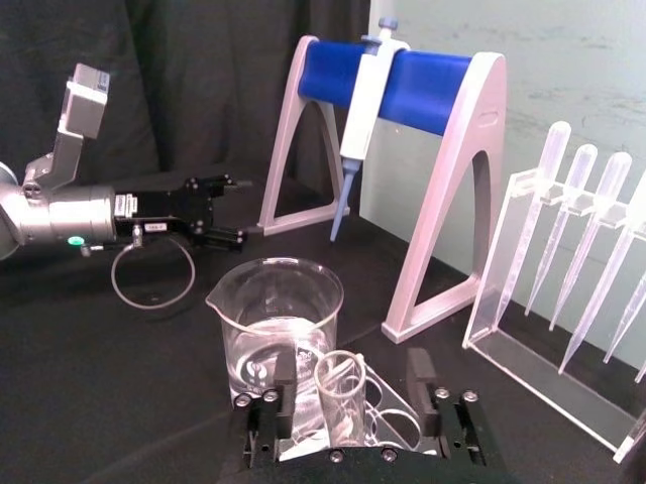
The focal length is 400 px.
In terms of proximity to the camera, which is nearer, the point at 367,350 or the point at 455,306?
the point at 367,350

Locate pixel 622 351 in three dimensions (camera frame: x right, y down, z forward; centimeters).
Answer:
(49.9, 18.1, 65.4)

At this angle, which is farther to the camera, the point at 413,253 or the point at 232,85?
the point at 232,85

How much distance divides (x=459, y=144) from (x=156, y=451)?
0.350m

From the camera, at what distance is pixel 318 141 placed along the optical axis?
987mm

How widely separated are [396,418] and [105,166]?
2.327ft

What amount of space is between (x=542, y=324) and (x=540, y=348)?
46 mm

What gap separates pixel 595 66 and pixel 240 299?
637mm

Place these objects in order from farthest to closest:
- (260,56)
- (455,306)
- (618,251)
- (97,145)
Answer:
(260,56), (97,145), (455,306), (618,251)

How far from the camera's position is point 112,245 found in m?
0.422

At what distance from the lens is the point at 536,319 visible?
0.463m

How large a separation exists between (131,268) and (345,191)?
0.297 meters

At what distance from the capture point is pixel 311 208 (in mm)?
706

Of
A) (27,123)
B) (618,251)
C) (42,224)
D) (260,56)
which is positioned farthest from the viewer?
(260,56)

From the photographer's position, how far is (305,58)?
1.717 feet

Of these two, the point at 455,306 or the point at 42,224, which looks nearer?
the point at 42,224

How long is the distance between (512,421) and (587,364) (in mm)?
125

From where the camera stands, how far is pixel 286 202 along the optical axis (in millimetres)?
722

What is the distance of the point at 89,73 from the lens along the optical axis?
0.305 metres

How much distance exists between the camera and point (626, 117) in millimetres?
585

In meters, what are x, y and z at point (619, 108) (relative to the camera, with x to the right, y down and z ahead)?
(0.444, -0.201, 0.588)

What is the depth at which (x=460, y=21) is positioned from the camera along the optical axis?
746mm

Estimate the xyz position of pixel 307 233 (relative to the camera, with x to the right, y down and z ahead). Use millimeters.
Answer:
(-23, -15, 624)
